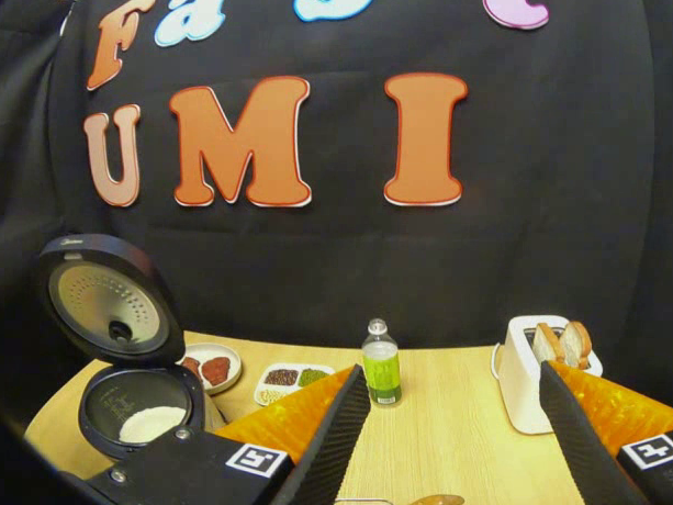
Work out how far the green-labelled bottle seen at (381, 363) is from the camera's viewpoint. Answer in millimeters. 572 mm
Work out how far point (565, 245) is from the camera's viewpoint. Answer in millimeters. 682 mm
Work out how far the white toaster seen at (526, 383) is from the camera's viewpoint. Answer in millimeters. 424 mm
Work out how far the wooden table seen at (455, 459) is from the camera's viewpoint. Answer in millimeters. 439 mm
